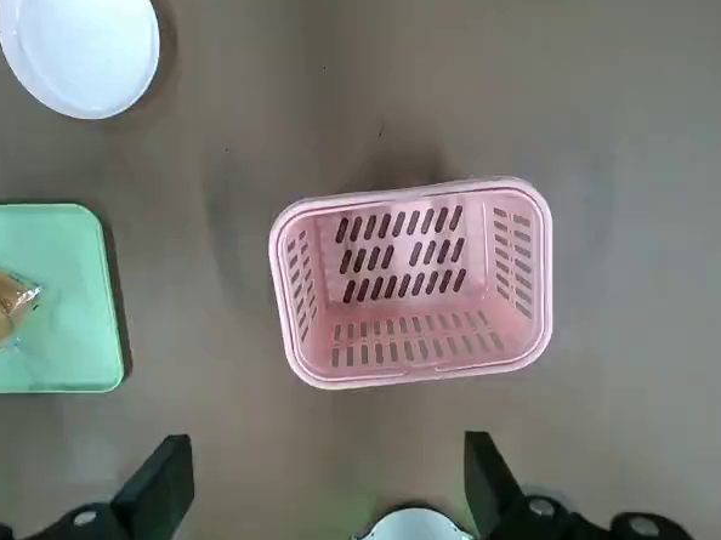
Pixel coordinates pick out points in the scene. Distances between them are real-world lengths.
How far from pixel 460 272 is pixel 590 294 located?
0.580ft

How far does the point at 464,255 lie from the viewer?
610 mm

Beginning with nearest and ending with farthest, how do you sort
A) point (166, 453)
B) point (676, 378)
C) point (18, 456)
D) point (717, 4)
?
point (166, 453), point (717, 4), point (676, 378), point (18, 456)

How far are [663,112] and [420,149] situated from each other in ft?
0.963

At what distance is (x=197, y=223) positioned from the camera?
0.606 metres

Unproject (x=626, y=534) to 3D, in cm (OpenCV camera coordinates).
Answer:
(5.2, 5.2, 9.1)

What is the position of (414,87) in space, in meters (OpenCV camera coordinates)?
(0.064, -0.217, 0.560)

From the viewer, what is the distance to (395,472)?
697mm

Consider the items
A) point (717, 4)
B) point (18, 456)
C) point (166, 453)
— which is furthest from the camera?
point (18, 456)

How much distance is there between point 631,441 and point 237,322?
590mm

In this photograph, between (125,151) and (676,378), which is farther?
(676,378)

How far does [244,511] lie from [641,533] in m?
0.745

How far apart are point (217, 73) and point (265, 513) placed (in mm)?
634

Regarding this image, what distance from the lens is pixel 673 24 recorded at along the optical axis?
0.538 metres

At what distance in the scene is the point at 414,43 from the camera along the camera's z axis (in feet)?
1.794

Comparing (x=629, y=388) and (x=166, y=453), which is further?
(x=629, y=388)

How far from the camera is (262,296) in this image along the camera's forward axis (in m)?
0.629

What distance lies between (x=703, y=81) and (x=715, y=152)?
0.086 metres

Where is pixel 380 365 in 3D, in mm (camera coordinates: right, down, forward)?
(21, 102, 502)

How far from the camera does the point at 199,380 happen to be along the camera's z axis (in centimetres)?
66.3

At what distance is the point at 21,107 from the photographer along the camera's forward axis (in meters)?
0.571

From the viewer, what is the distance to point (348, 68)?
0.555m

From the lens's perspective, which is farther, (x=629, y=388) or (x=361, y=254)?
(x=629, y=388)
